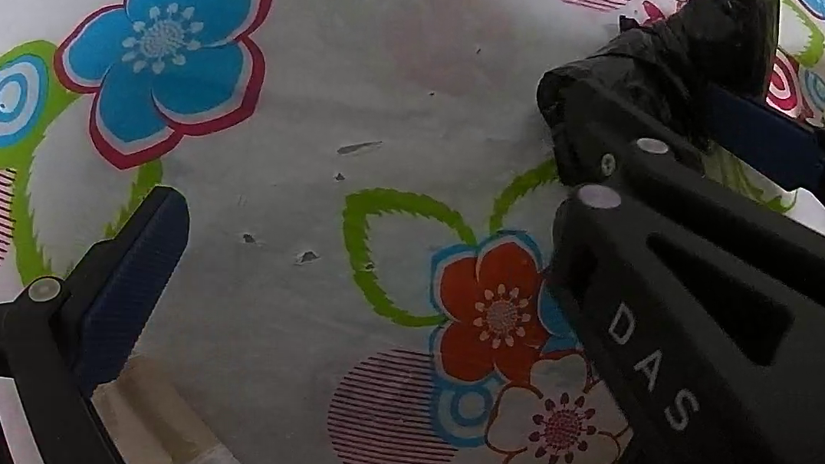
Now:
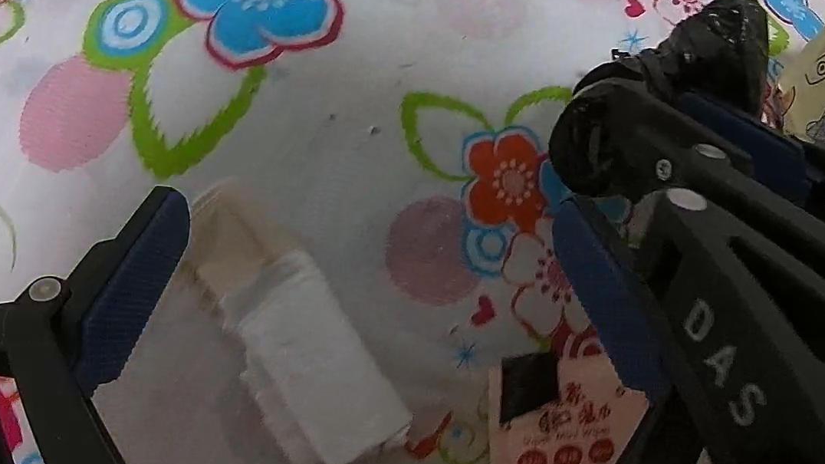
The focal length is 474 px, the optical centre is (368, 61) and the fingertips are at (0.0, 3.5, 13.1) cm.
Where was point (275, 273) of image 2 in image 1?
out of view
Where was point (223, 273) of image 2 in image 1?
[131, 461]
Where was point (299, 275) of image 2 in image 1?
out of view
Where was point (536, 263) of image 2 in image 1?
[530, 421]
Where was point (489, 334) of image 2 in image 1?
out of view
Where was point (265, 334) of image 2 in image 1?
out of view
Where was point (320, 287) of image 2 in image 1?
out of view
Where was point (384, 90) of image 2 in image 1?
[319, 190]
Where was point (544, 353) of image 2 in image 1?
out of view
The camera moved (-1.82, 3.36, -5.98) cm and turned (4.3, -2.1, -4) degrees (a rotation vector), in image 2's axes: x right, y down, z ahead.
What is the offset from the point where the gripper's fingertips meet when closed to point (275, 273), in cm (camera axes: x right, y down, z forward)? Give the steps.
Match in image 1: out of view, so can't triangulate
Estimated depth ≈ 12.4 cm
Right of the camera ≈ -2.7 cm
Down from the camera ≈ 6.1 cm
From the fingertips = (right, down, depth) − fingertips = (-2.7, 6.1, 12.4) − (0.0, 3.5, 13.1) = (-2.7, 2.6, -0.7) cm
Is that point where the fingertips would close? no
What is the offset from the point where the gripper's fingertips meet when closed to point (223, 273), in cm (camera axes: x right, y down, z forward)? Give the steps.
Match in image 1: (131, 461)
Lens distortion: too large to triangulate
Estimated depth ≈ 12.6 cm
Right of the camera ≈ -4.3 cm
Down from the camera ≈ 6.3 cm
From the fingertips = (right, down, depth) − fingertips = (-4.3, 6.3, 12.6) − (0.0, 3.5, 13.1) = (-4.3, 2.8, -0.5) cm
Is that point where the fingertips would close? no
